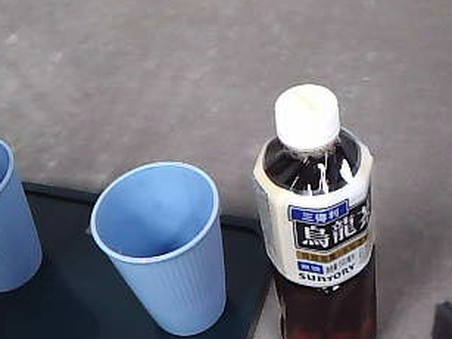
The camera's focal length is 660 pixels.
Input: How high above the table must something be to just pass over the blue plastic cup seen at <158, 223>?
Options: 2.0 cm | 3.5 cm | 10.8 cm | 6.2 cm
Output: 10.8 cm
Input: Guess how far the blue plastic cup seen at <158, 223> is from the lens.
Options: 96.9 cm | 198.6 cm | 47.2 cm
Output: 47.2 cm
